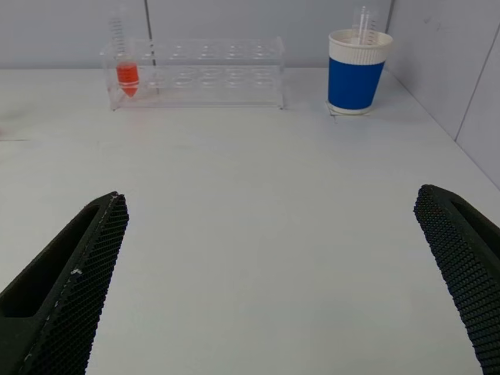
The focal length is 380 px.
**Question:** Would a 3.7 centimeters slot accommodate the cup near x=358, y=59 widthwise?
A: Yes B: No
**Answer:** B

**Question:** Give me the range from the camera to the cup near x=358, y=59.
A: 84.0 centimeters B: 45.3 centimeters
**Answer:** B

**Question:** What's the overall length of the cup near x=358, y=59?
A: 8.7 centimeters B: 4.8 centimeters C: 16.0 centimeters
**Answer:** A

